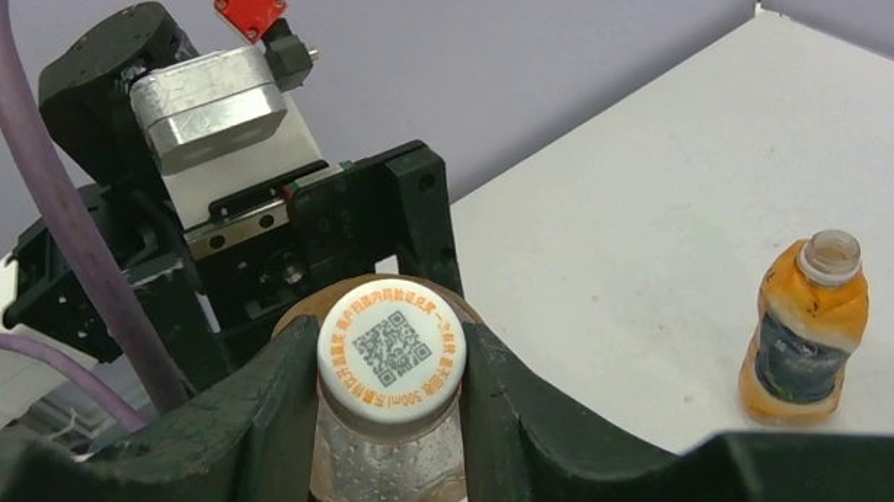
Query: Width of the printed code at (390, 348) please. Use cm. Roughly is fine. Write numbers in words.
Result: one centimetre
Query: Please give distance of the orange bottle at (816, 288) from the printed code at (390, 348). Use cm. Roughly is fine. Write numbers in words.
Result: thirty-six centimetres
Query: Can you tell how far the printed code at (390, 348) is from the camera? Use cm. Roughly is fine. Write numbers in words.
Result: twelve centimetres
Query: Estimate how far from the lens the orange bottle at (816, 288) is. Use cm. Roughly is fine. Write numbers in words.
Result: thirty-eight centimetres
